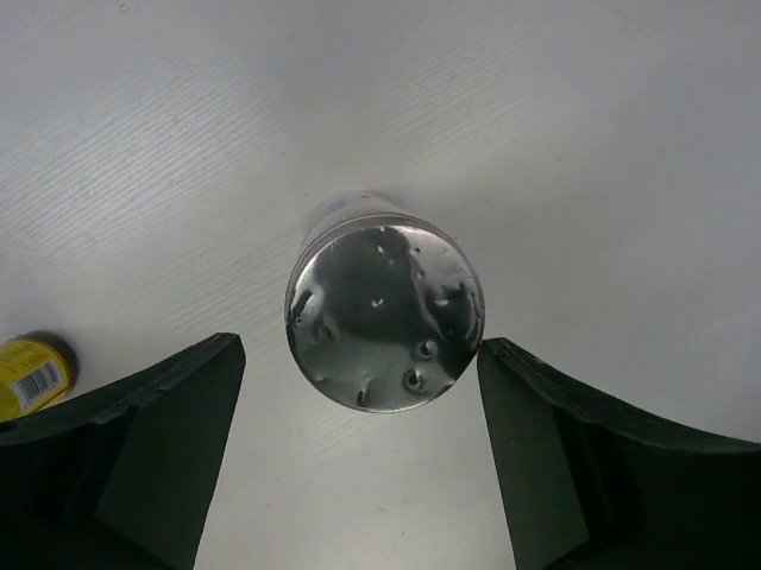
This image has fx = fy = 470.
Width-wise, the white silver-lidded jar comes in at 2 inches.
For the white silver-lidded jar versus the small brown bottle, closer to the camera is the white silver-lidded jar.
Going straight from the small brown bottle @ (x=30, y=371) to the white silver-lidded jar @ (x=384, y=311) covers 8 inches.
